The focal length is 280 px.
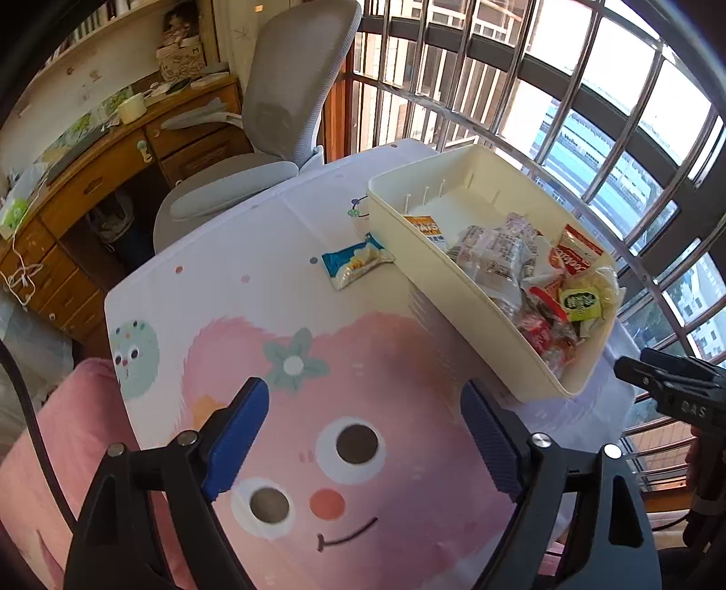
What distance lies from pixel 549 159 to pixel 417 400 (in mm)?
504

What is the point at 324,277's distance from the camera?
0.337 meters

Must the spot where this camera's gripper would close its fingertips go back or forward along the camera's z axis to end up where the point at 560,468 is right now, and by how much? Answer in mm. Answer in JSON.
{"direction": "back", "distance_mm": 77}

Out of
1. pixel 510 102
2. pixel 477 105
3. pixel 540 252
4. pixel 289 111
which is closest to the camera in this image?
pixel 540 252

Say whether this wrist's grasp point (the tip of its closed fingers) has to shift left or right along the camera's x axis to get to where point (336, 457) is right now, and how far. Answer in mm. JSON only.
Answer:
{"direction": "left", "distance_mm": 24}

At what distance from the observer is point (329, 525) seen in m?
0.211

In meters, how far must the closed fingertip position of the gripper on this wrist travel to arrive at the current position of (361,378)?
0.157

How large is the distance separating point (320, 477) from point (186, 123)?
3.237 feet

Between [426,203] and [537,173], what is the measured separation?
0.267 meters

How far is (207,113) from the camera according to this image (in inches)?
24.87

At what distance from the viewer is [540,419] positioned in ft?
0.862

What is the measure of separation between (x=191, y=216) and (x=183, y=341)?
0.204 metres

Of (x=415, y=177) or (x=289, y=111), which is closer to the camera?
(x=415, y=177)

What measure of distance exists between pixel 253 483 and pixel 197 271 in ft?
0.909

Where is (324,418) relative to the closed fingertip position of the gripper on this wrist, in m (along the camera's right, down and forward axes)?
(-0.036, 0.075, 0.132)

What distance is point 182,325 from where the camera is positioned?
0.978 feet

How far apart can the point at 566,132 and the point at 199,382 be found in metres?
0.685

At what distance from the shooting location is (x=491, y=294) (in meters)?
0.262

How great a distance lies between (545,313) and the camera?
0.257 meters

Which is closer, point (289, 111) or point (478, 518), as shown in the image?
point (478, 518)

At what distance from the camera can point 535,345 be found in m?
0.240

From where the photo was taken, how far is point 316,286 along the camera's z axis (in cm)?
33.1

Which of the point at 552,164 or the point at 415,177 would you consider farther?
the point at 552,164

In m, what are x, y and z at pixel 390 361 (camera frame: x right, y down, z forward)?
(0.031, 0.057, 0.292)

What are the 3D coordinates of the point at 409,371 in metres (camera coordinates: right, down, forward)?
(0.051, 0.067, 0.288)

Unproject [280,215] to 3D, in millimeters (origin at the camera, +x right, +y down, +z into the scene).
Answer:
(-119, -136, 384)

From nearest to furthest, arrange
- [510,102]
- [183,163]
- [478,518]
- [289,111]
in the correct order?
1. [478,518]
2. [510,102]
3. [289,111]
4. [183,163]
